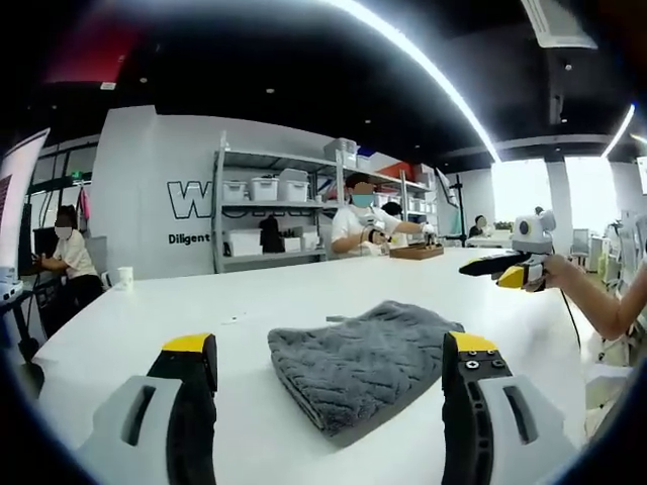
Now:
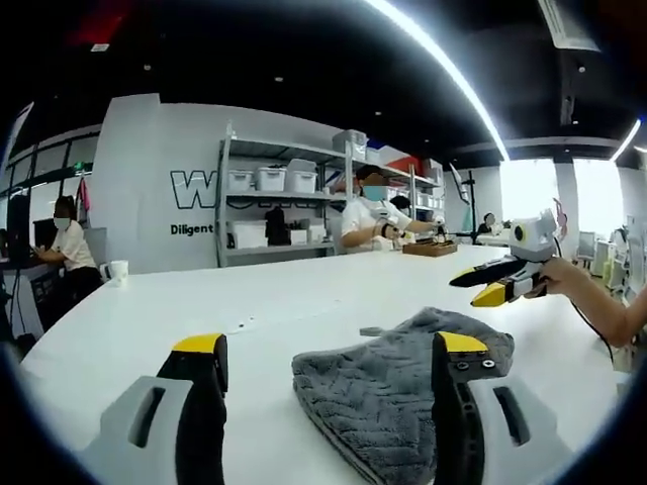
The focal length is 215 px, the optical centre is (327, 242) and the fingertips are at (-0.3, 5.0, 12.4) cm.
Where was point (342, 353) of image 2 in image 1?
[307, 331]
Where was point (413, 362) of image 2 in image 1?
[363, 340]
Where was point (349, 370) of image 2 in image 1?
[311, 343]
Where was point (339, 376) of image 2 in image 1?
[303, 347]
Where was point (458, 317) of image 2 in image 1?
[415, 309]
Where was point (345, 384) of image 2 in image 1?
[307, 354]
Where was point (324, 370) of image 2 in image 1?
[291, 341]
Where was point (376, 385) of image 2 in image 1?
[329, 354]
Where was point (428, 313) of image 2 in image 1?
[386, 305]
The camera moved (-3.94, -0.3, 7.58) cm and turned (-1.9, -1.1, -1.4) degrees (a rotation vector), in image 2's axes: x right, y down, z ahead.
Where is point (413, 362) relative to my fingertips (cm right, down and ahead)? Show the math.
Same point in image 1: (363, 340)
Lens distortion: too large to triangulate
Depth by eye ~ 18.2 cm
Right of the camera ~ 8.9 cm
Down from the camera ~ 12.3 cm
Offset = (right, down, depth) - fingertips = (8.9, 12.3, 18.2) - (-0.3, 5.0, 12.4) = (9.2, 7.3, 5.8) cm
Between the fingers? no
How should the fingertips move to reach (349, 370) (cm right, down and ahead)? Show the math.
Same point in image 1: (311, 343)
Lens distortion: too large to triangulate
Depth by eye ~ 18.0 cm
Right of the camera ~ 2.1 cm
Down from the camera ~ 12.4 cm
Offset = (right, down, depth) - fingertips = (2.1, 12.4, 18.0) - (-0.3, 5.0, 12.4) = (2.4, 7.4, 5.6) cm
Between the fingers? no
